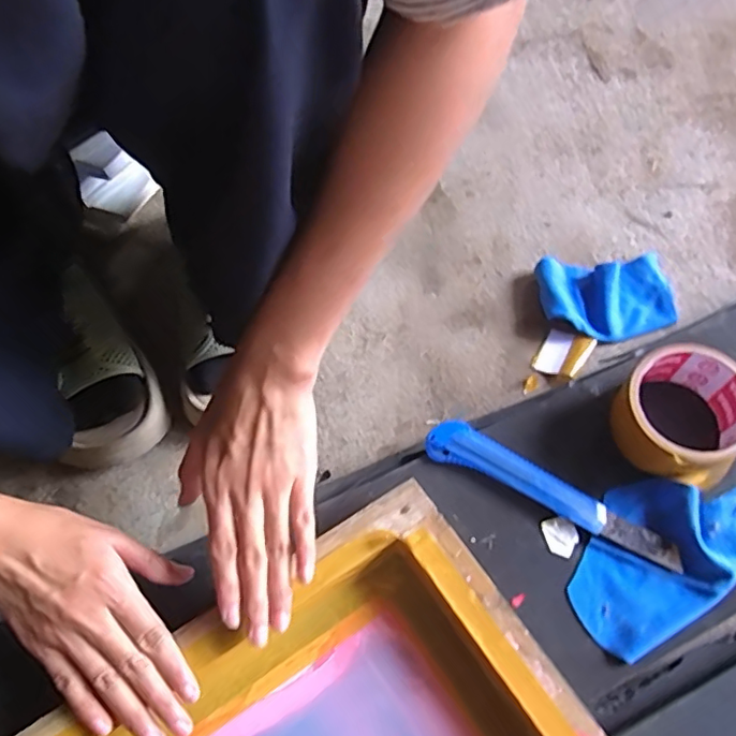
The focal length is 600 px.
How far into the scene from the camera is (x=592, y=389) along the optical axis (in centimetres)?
45.8

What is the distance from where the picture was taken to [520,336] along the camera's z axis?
53.3cm

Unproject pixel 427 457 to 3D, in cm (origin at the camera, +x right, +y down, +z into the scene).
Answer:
(4.4, 6.8, 43.7)

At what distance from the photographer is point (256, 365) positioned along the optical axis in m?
0.35

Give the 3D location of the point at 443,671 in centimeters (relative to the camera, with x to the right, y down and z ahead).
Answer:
(4.8, 19.4, 36.0)

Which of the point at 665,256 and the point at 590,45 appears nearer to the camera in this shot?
the point at 665,256

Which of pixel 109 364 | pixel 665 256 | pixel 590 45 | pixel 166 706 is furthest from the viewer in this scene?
pixel 590 45

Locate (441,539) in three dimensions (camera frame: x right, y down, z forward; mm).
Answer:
(47, 111, 372)

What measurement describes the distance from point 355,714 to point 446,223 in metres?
0.43

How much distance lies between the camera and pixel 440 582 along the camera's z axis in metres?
0.36

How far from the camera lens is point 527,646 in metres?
0.34

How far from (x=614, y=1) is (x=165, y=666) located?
2.597 ft

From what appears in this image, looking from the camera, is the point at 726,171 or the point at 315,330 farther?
the point at 726,171

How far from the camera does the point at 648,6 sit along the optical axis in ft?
2.33

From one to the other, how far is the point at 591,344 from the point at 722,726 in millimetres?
298

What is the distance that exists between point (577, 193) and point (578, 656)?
423mm

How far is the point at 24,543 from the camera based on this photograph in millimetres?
331

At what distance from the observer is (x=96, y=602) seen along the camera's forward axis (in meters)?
0.33

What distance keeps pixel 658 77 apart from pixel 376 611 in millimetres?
613

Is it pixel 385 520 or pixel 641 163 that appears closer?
pixel 385 520

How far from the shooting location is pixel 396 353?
52.2 cm

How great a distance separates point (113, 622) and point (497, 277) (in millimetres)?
413

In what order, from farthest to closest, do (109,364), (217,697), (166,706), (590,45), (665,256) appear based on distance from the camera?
(590,45) > (665,256) > (109,364) > (217,697) > (166,706)
